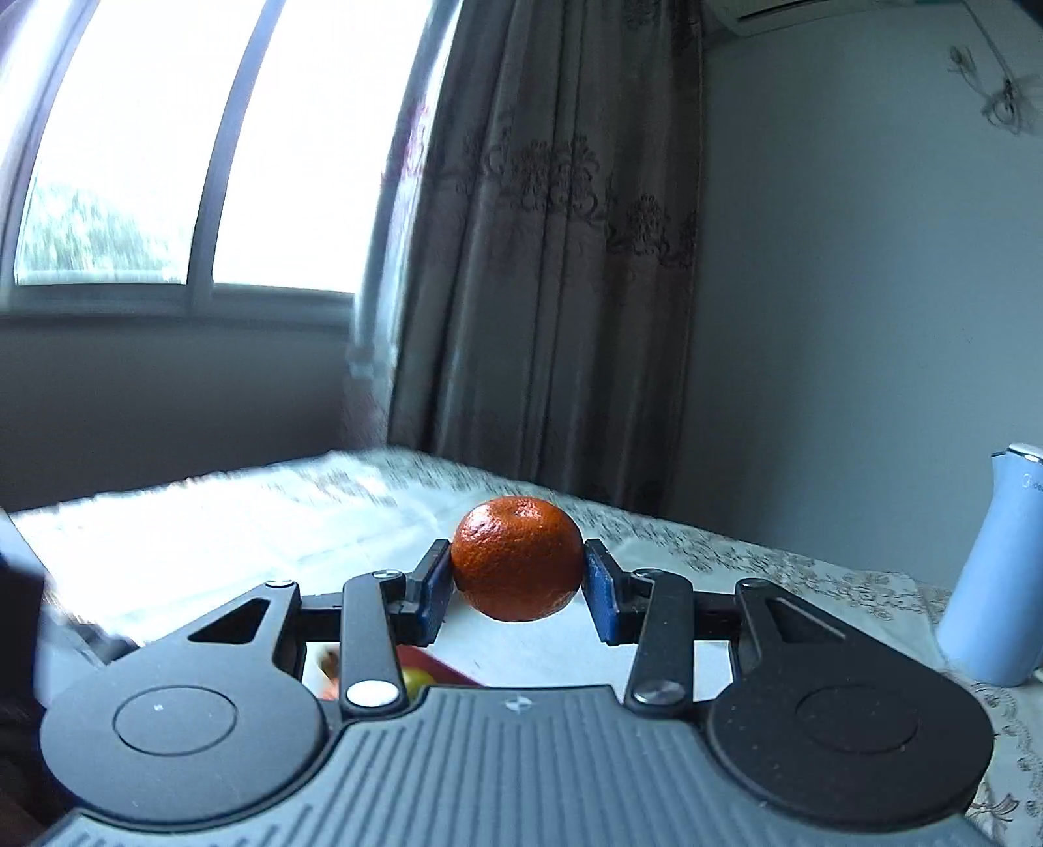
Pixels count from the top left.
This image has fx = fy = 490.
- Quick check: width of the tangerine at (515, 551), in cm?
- Maybe 3.4 cm.
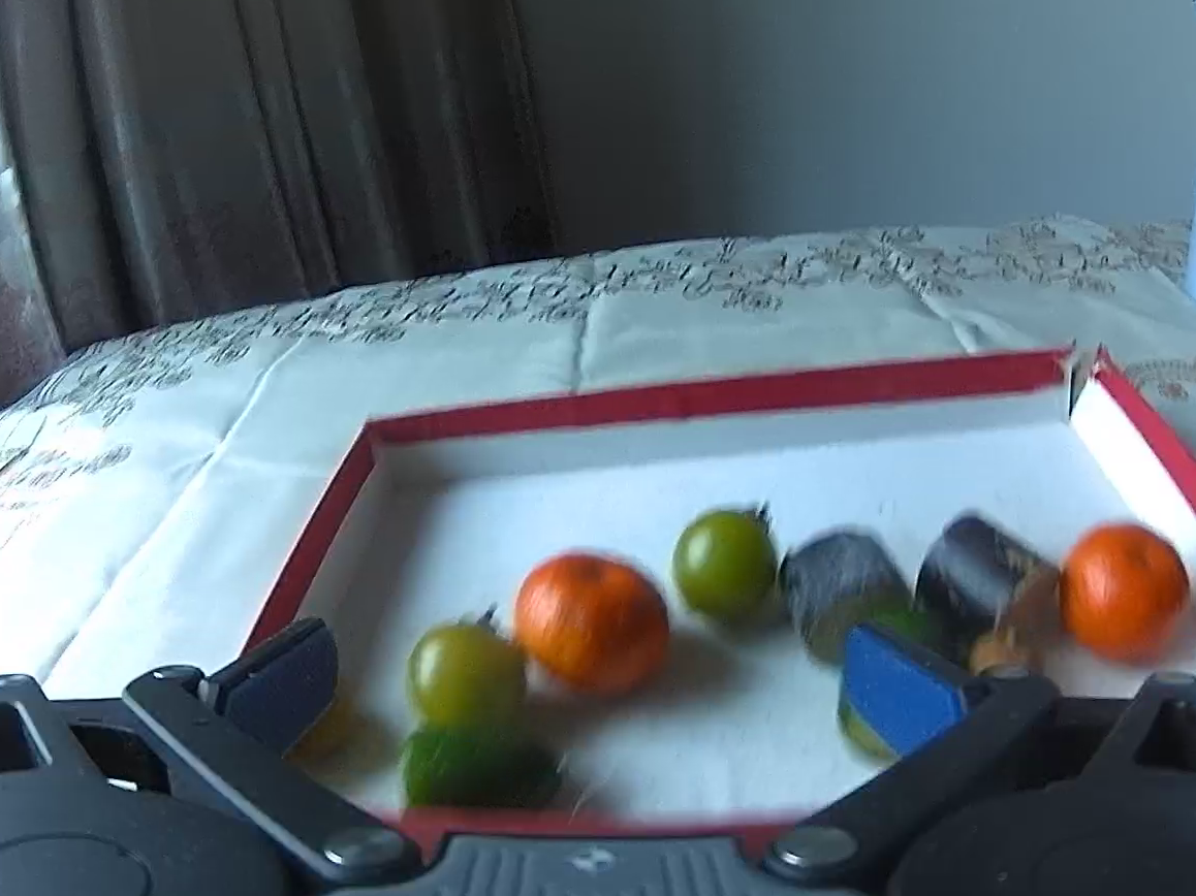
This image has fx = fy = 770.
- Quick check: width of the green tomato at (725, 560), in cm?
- Maybe 3.2 cm.
